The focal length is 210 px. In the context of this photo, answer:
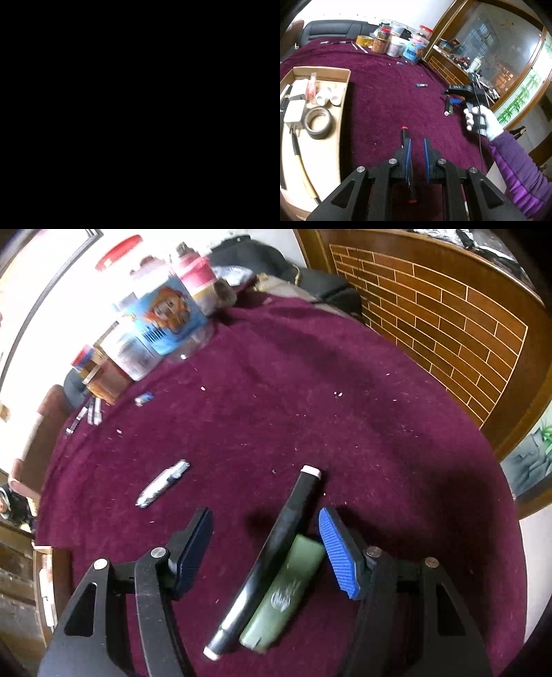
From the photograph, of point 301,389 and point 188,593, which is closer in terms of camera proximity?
point 188,593

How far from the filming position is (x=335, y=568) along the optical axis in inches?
3.23

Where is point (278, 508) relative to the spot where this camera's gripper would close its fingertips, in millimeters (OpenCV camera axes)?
(8, -2, 6)

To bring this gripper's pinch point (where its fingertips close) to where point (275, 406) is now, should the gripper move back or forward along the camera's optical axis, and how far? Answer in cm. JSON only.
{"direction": "forward", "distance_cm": 4.5}

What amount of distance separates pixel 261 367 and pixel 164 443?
0.129m

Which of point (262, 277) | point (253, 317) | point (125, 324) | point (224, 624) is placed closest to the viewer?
point (224, 624)

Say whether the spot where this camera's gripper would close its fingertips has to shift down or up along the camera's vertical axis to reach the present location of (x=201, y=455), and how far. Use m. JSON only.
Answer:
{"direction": "up", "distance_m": 0.036}

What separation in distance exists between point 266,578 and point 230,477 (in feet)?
0.263

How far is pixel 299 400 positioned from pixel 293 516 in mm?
94

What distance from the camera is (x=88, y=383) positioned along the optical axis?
279 mm

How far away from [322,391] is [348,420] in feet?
0.117

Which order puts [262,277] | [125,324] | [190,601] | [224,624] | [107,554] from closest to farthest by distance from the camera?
[224,624] → [190,601] → [107,554] → [125,324] → [262,277]

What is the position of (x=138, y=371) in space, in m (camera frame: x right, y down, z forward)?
(-0.223, -0.147, 0.307)

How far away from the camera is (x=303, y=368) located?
181 millimetres

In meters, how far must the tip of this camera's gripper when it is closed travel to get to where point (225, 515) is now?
0.034

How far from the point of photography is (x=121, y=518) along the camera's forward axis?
0.186 meters

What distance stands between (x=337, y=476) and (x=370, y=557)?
67mm

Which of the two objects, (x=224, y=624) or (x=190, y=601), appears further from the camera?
(x=190, y=601)

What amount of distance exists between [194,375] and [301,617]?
27.2 centimetres

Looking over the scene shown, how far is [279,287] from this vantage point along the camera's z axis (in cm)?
30.4

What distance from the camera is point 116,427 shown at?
11.04 inches

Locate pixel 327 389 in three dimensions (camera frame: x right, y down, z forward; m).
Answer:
(0.050, -0.053, 0.163)

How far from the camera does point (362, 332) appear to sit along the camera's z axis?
0.160 meters

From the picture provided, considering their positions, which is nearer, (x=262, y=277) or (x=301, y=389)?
(x=301, y=389)

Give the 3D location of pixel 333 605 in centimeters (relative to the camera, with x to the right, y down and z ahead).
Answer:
(3.9, 8.7, 9.4)

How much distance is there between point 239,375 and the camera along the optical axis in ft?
0.689

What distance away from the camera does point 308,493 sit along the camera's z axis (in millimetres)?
122
